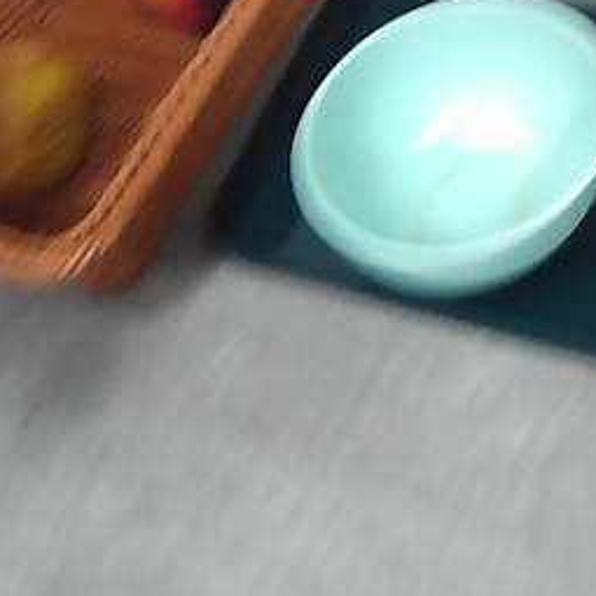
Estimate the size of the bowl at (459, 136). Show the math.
True span: about 12.6 cm
Edge pixels: (358, 268), (567, 7)
Apparent span = sqrt((567 - 358)^2 + (268 - 7)^2) = 334 px
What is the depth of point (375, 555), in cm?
39.0
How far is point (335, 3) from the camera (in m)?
0.520
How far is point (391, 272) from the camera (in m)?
0.399
